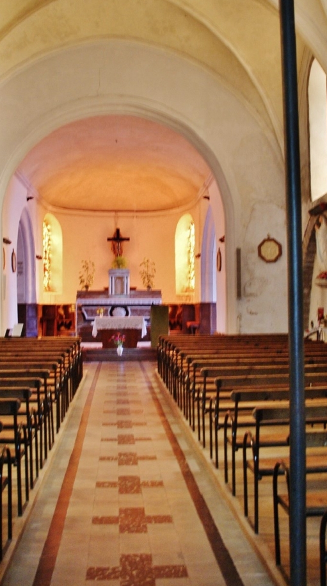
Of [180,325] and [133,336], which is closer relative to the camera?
[133,336]

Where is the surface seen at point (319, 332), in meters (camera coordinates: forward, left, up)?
(13.50, -3.17, -0.80)

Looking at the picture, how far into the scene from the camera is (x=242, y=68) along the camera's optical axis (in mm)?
14041

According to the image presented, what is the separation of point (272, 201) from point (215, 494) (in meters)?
10.4

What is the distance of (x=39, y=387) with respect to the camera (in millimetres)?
5902

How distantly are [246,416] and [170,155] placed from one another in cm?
1449

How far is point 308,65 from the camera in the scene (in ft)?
43.1

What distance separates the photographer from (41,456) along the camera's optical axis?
6227 mm

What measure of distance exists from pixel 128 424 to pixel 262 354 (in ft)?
6.24

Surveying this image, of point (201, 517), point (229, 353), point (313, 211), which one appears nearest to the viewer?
point (201, 517)

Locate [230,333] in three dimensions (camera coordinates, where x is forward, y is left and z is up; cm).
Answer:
(1533, -155, -92)

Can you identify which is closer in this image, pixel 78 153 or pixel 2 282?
pixel 2 282

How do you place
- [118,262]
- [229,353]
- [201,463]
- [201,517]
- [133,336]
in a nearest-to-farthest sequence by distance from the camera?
[201,517]
[201,463]
[229,353]
[133,336]
[118,262]

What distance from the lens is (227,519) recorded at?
4.81 meters

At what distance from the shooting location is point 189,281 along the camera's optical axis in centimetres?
2407

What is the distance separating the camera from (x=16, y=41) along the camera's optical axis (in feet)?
44.3

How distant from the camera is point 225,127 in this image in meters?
14.6

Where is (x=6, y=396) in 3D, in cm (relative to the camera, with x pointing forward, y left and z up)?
(534, 126, -83)

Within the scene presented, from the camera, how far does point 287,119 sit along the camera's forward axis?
3.33 m

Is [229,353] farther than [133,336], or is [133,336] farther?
[133,336]

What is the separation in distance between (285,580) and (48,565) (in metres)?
1.39

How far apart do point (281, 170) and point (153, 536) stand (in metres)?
11.6

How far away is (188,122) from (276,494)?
12.0 metres
